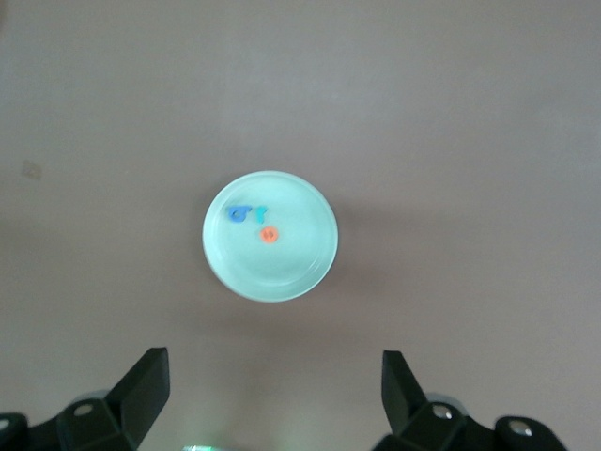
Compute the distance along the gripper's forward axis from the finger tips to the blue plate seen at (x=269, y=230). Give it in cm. 39.7 centimetres
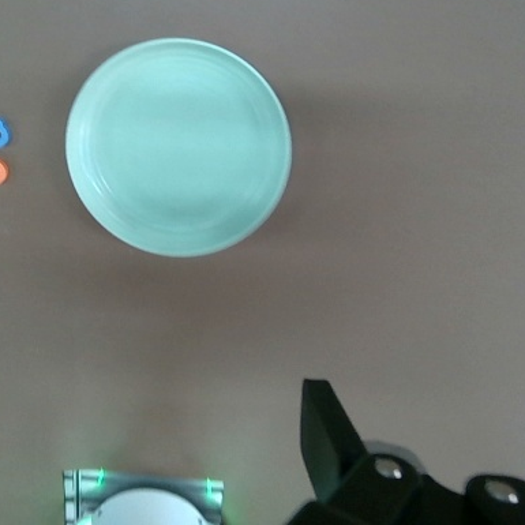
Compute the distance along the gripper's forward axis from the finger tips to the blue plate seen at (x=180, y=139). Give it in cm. 33.3 centimetres
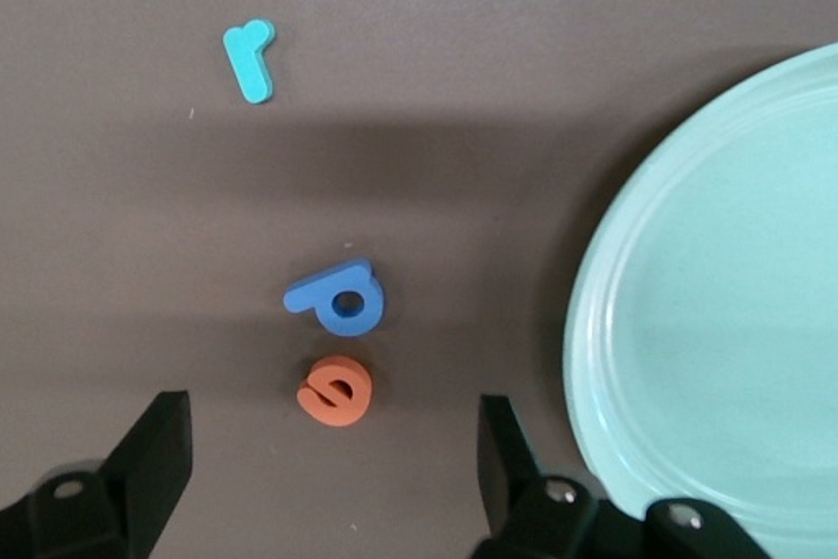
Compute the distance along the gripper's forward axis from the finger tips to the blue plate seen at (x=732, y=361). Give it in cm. 6.0 centimetres
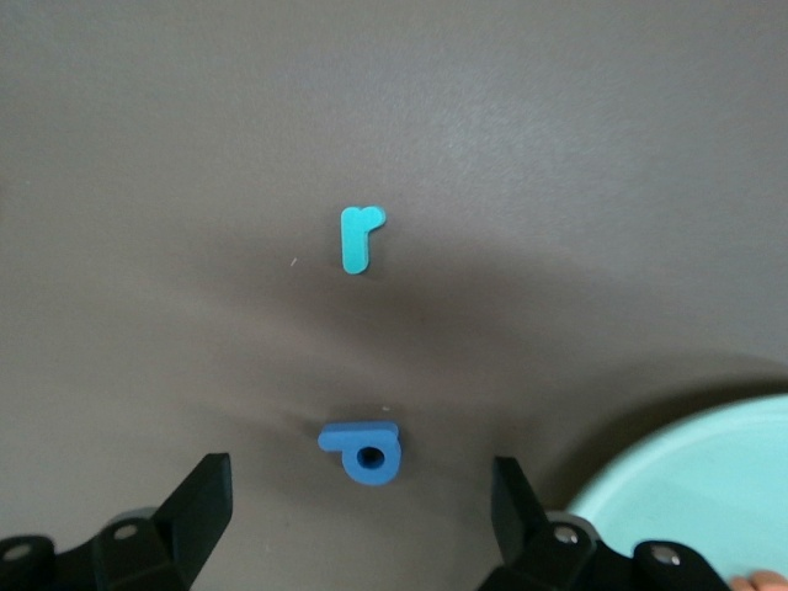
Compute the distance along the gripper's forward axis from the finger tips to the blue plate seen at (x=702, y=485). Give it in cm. 1.9 centimetres
